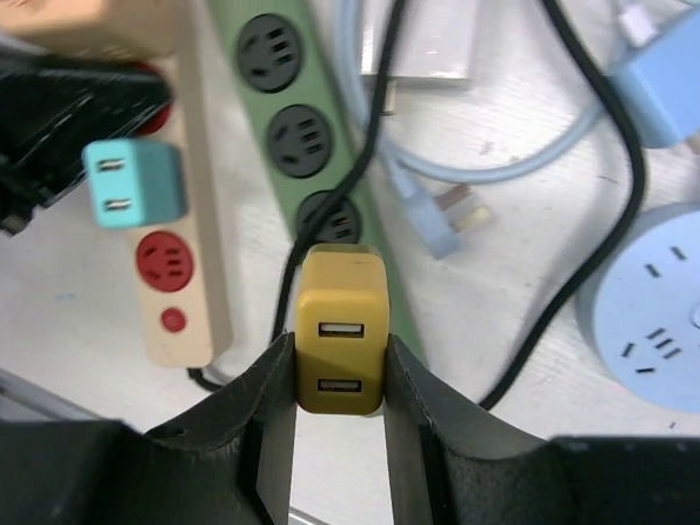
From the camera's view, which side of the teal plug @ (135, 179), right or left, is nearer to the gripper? right
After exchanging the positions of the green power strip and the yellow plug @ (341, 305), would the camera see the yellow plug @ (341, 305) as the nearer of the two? no
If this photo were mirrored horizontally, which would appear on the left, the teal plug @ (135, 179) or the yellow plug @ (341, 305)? the yellow plug
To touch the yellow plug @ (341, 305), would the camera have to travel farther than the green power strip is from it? no
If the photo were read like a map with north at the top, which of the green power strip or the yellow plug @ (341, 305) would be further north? the green power strip
